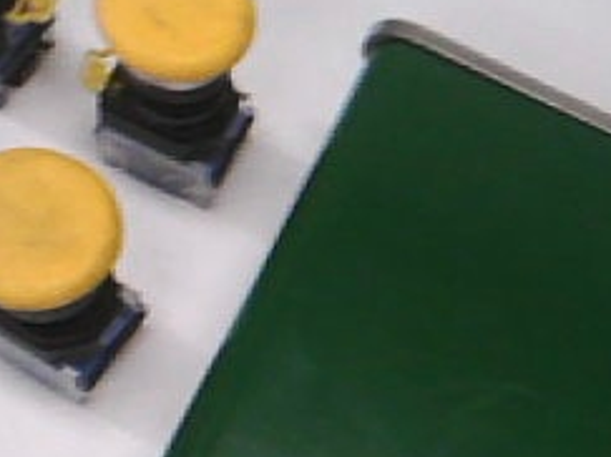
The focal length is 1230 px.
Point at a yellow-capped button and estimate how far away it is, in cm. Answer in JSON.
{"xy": [177, 23], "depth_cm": 29.6}
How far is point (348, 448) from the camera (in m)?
0.27
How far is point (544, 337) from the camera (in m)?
0.29
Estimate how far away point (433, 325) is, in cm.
28.7
